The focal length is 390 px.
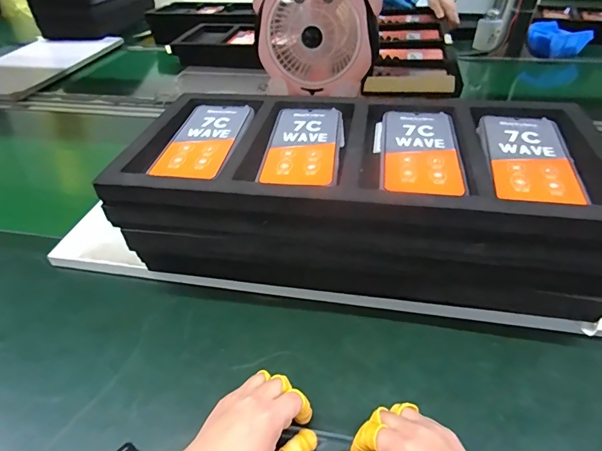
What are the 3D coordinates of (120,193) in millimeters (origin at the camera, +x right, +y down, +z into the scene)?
(-173, -31, 376)

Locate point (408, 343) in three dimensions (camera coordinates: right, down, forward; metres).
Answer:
(0.115, 0.126, 0.425)

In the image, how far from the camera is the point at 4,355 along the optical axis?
0.437 meters

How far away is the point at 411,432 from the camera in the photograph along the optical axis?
30.6 cm

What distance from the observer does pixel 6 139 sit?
1221mm

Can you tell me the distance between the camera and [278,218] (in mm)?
364

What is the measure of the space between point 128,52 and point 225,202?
3.957 feet

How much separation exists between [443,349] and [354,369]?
100mm

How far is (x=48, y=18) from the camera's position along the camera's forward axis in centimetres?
128.8

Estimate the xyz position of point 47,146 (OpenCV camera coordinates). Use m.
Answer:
(-0.839, -0.263, 1.296)

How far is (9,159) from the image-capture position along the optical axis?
1260 mm

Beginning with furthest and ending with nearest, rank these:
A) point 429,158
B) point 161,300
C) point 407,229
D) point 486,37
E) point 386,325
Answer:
point 486,37 → point 161,300 → point 386,325 → point 429,158 → point 407,229

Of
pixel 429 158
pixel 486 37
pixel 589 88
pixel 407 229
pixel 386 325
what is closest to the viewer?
pixel 407 229

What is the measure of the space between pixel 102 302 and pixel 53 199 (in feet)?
3.642

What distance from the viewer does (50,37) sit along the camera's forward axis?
130.6cm

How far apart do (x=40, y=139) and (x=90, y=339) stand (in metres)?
1.098

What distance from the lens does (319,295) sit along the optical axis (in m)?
0.468

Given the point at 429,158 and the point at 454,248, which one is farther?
the point at 429,158

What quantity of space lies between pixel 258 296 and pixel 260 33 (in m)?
0.572

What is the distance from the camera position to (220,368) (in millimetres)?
419

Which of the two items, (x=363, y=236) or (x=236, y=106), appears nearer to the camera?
(x=363, y=236)

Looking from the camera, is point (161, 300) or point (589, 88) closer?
point (161, 300)

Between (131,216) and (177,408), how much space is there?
19.6cm
